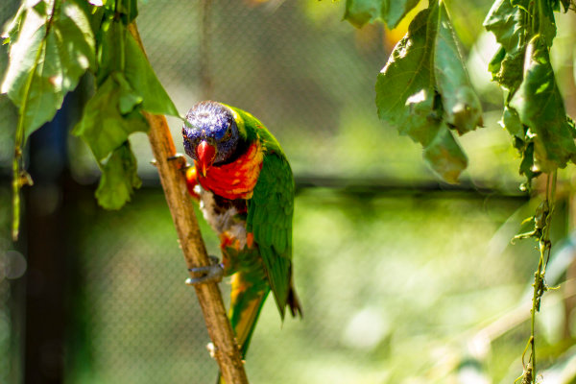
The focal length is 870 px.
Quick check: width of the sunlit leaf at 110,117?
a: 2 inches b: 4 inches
a

